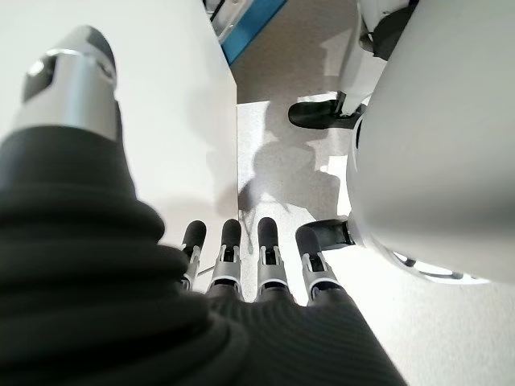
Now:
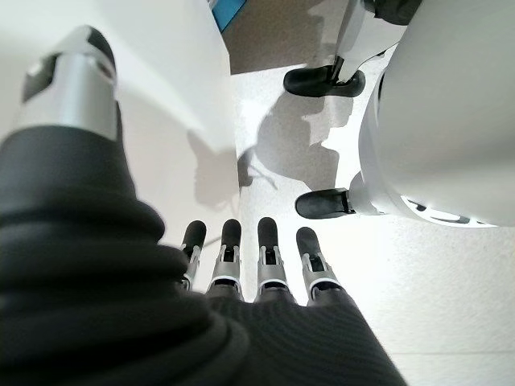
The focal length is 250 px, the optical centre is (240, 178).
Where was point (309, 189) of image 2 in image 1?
[310, 218]
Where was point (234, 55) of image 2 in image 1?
[241, 85]
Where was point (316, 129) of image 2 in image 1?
[319, 160]
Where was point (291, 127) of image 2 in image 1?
[294, 155]
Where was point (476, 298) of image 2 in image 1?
[488, 345]
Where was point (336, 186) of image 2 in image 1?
[339, 216]
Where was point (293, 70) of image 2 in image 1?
[297, 103]
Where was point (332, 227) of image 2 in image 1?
[335, 258]
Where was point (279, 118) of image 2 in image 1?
[283, 147]
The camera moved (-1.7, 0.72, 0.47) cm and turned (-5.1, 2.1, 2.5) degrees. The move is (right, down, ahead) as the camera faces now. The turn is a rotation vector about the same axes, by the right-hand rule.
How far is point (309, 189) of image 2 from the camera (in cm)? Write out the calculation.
Match in image 1: (310, 218)
Lens distortion: small
With the camera's turn undone = (310, 218) rotated by (5.1, -2.1, -2.5) degrees = (301, 192)
Parallax in x = 301 − 309 = -8 px, too small to triangulate
Depth ≈ 60.1 cm
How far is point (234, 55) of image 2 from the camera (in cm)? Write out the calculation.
Match in image 1: (241, 85)
Lens distortion: small
With the camera's turn undone = (241, 85) rotated by (5.1, -2.1, -2.5) degrees = (227, 59)
Parallax in x = 227 − 234 = -7 px, too small to triangulate
Depth ≈ 65.9 cm
